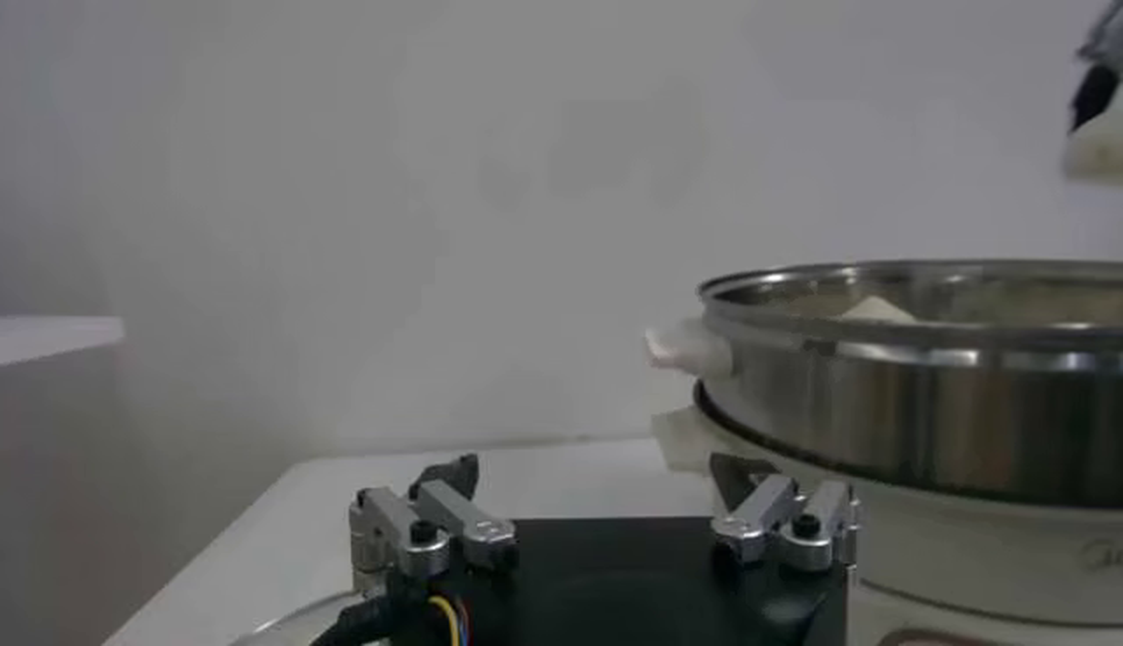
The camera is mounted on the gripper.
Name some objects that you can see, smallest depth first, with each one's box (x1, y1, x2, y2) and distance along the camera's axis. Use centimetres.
- stainless steel steamer pot: [647, 260, 1123, 507]; 21.9 cm
- white electric cooker: [653, 407, 1123, 646]; 24.7 cm
- white shelf: [0, 316, 123, 365]; 40.4 cm

